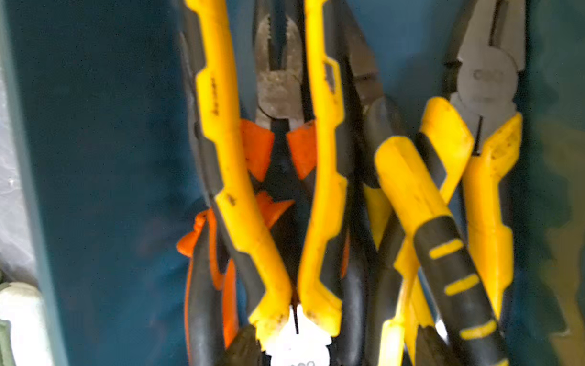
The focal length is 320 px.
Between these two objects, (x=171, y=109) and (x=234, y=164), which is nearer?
(x=234, y=164)

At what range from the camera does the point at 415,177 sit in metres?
0.092

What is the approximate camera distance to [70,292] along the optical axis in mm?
117

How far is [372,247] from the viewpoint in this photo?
0.416 ft

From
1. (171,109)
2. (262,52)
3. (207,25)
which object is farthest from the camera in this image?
(171,109)

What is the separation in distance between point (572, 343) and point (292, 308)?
0.275ft

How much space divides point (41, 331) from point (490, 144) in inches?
10.43

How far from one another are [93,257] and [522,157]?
0.153 meters

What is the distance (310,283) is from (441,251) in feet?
0.144

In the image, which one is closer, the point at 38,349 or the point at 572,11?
the point at 572,11

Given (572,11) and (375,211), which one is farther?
(375,211)

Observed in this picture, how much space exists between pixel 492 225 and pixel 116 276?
0.137m

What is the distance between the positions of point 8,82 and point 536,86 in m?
0.158

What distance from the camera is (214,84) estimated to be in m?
0.103

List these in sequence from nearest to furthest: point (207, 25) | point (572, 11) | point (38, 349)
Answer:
point (572, 11) < point (207, 25) < point (38, 349)

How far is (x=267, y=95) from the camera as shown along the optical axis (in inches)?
4.83

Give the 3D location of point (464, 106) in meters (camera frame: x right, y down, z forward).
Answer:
(0.057, -0.024, 0.098)

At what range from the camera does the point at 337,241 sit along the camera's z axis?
0.109m

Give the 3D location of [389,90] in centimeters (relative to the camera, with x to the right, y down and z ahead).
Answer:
(4.0, -3.5, 12.3)

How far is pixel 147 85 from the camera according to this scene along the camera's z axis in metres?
0.140

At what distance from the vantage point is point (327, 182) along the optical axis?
0.108m

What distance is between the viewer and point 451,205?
0.404 feet

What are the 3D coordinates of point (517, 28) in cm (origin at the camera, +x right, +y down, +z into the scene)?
(7.2, -4.6, 9.2)
